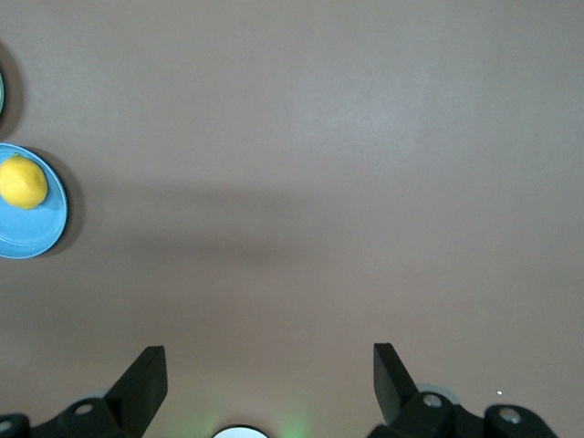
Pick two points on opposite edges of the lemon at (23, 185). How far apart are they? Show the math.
Real size ~ 8.4 cm
Edges: (23, 157), (23, 208)
Size in the image = 208 - 157 = 51 px
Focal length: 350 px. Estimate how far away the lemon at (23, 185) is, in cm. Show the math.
Distance = focal length * real size / size in the image = 350 * 8.4 / 51 = 57.6 cm
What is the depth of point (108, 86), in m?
0.572
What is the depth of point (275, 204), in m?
0.602
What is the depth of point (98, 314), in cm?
66.4
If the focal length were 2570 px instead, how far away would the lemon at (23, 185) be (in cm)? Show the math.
Distance = focal length * real size / size in the image = 2570 * 8.4 / 51 = 423.3 cm
